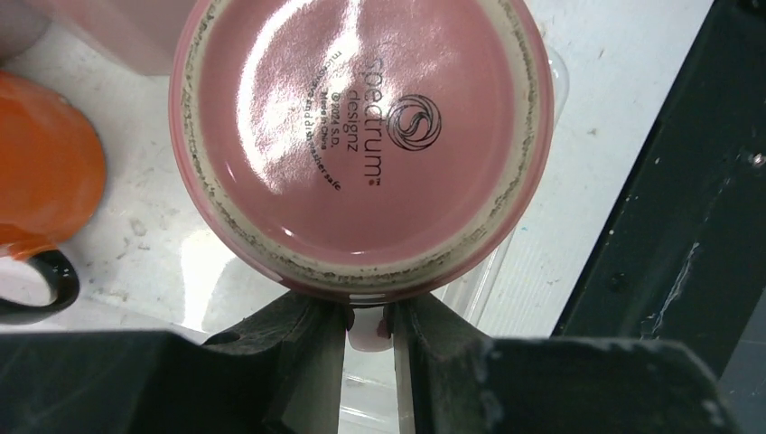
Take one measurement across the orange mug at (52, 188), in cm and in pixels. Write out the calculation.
True size ~ 10.6 cm
Edge pixels: (52, 91), (52, 314)
Size in pixels = 314 - 91 = 223 px
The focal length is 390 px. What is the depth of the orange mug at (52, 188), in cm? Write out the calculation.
Depth = focal length * true size / size in pixels = 390 * 10.6 / 223 = 18.5 cm
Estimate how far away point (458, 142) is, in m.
0.082
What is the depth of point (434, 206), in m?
0.084
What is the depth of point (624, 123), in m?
0.255
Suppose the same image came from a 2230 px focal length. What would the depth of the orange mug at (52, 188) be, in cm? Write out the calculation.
Depth = focal length * true size / size in pixels = 2230 * 10.6 / 223 = 106.0 cm
